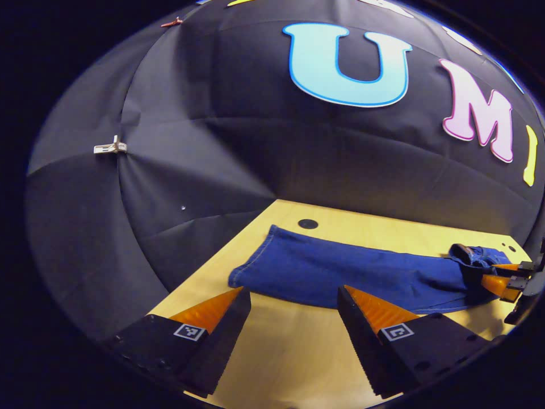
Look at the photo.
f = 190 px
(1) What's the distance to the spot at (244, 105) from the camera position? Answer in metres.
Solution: 0.415 metres
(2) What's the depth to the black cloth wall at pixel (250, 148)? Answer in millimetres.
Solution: 510 millimetres
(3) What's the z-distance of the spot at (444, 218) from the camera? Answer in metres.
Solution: 0.412 metres
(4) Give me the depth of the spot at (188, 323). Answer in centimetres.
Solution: 7.7 centimetres
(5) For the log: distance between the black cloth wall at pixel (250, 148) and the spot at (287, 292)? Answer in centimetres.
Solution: 43.6 centimetres
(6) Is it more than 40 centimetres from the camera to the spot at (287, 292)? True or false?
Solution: False
